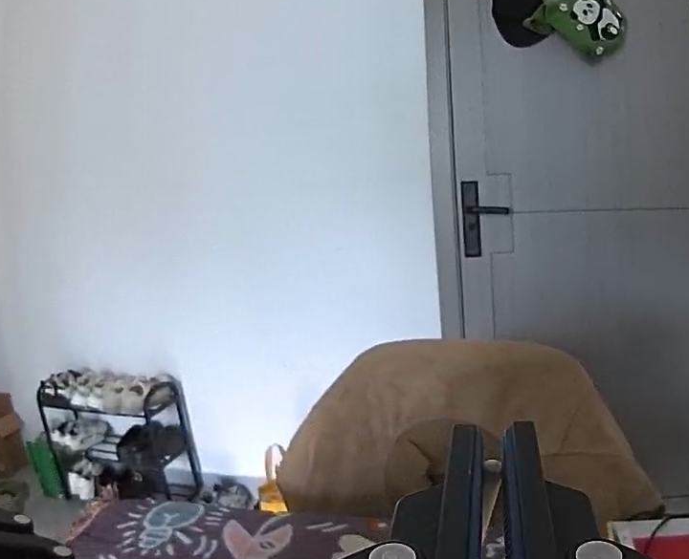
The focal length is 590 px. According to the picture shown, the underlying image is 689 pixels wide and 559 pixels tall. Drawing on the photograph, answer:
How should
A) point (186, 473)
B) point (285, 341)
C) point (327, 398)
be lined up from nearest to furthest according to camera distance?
point (327, 398) → point (285, 341) → point (186, 473)

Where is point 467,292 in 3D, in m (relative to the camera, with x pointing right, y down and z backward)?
(0.384, 0.042, -1.817)

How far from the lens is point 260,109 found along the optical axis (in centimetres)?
192.1

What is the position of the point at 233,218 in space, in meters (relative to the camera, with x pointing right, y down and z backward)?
(-0.387, -0.208, -2.015)

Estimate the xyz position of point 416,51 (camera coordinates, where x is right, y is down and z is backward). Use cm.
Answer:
(20.0, -71.4, -173.9)

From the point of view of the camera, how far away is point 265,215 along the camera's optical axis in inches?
77.87

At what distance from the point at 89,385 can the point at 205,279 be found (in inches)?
25.16

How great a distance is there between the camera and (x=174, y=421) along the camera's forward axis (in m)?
2.168

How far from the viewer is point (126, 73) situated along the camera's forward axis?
6.743 ft

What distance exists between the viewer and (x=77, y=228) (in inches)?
87.94

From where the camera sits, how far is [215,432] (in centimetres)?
220.2

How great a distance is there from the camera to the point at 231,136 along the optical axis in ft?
6.456

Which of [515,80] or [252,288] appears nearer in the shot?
[515,80]

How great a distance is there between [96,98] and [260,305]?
106.4 cm

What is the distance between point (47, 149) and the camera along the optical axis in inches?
87.69

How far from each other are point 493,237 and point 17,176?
203.0cm

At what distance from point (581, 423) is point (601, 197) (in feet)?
3.736

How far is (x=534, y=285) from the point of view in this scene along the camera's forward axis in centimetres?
175.3

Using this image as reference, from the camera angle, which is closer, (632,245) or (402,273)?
(632,245)

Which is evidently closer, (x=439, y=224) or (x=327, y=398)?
(x=327, y=398)

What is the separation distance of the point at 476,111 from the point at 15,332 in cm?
222.2

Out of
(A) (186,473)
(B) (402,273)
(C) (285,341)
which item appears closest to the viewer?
(B) (402,273)

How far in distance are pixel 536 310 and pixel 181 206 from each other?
50.35 inches
